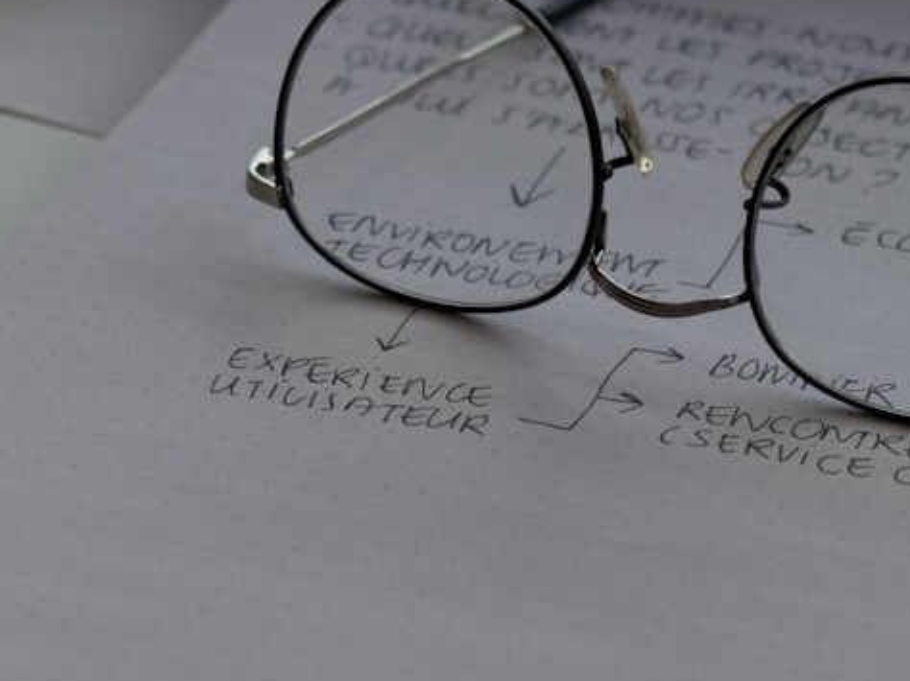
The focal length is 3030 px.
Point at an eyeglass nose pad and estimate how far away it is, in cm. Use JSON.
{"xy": [628, 121], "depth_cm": 41.3}
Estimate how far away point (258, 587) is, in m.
0.359
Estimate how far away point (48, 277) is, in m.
0.403
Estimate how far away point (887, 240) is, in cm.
41.5
